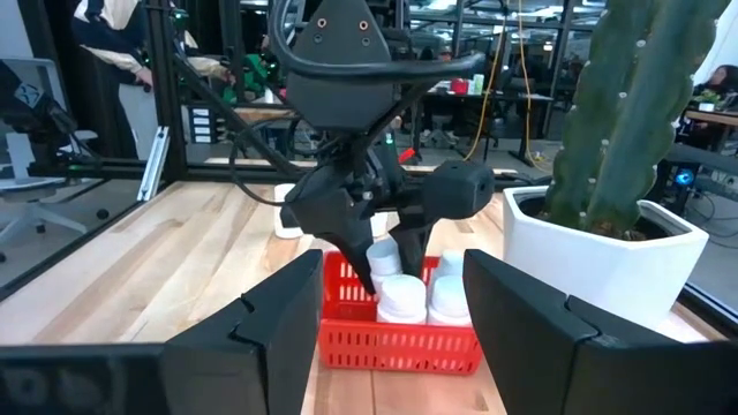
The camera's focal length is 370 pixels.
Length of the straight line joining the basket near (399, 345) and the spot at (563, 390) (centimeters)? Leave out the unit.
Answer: 24
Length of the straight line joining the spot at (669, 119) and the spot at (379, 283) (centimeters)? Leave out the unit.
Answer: 23
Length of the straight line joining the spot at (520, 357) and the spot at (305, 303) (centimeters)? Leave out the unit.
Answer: 5
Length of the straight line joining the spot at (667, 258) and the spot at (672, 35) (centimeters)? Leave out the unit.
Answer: 14
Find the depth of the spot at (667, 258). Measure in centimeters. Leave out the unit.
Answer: 25
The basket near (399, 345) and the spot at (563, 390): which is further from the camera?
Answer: basket near (399, 345)
